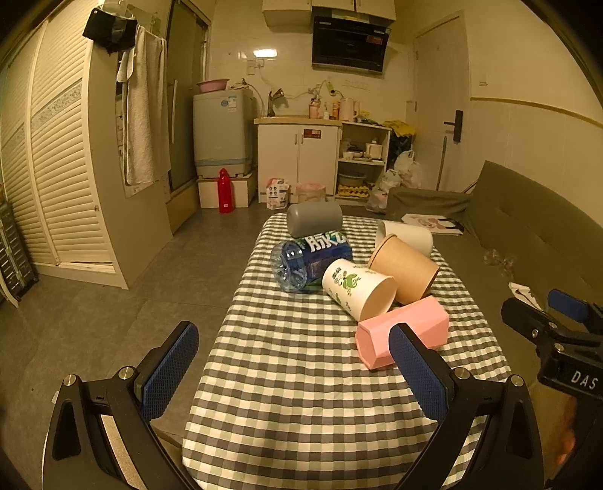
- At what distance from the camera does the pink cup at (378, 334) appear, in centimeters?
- 20.5 centimeters
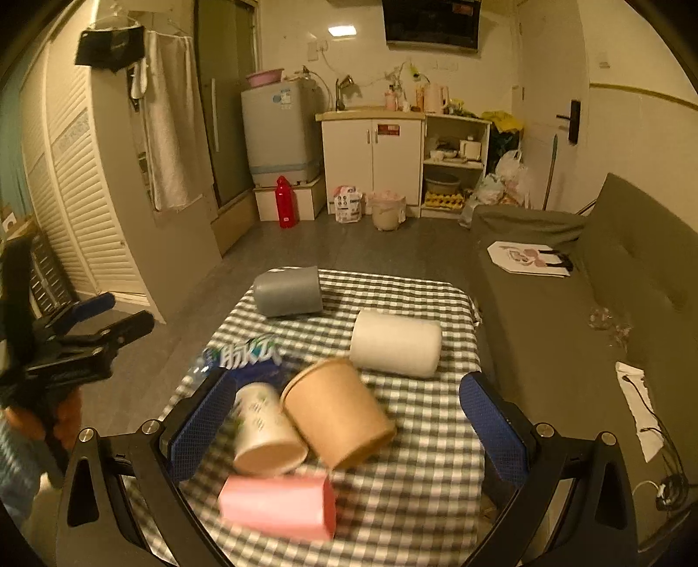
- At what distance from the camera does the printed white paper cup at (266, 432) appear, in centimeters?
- 20.7 centimeters
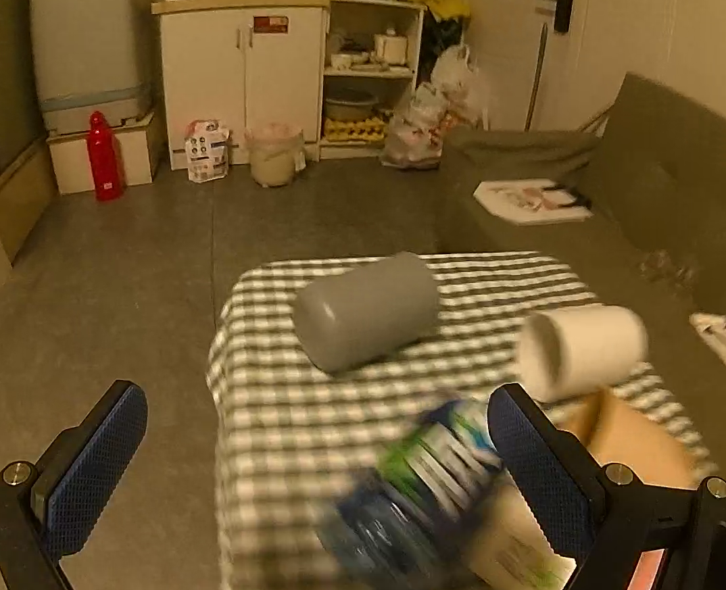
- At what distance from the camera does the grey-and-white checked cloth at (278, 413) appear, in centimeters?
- 28.2 centimeters
